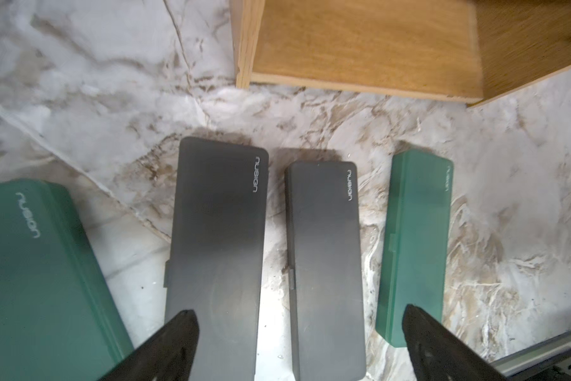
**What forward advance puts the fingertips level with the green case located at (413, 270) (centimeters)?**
10.8 centimeters

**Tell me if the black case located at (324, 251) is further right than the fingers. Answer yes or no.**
yes

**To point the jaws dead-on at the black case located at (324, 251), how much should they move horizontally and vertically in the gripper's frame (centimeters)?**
right 2.1 centimeters; down 4.0 centimeters

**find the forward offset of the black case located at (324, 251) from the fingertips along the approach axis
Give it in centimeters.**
9.0 centimeters

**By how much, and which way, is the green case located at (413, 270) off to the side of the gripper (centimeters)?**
right 12.0 centimeters

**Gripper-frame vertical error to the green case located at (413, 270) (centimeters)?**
down 7.9 centimeters

